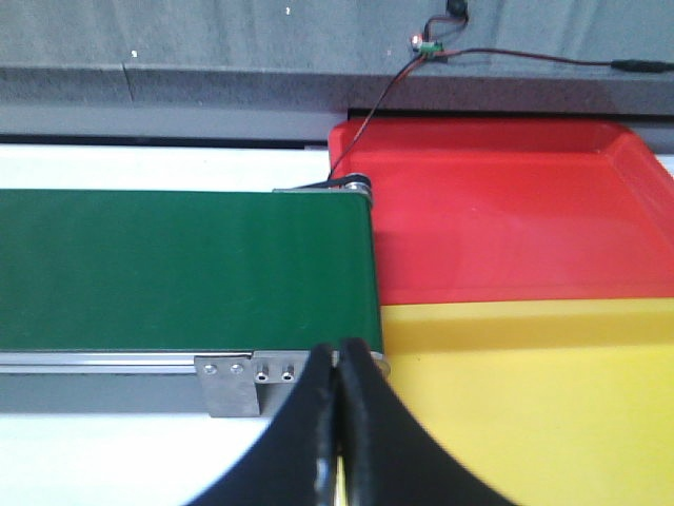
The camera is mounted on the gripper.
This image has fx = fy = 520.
- Where is the bright yellow tray at (546, 394) vertically relative to where my hand is pointing, in the wrist camera image, in centimeters? Answer in JSON. Count down as positive.
- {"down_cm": 15.6}
- What about the red tray at (495, 210), within 79 cm of the jaw tips? Answer in JSON.
- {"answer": true}
- Which way must you shift to be aligned with the bright yellow tray at (546, 394): left or right? Answer in JSON.
- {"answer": "right"}
- Give me the depth of the bright yellow tray at (546, 394). (in centimeters) Answer in JSON.
- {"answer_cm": 36.2}
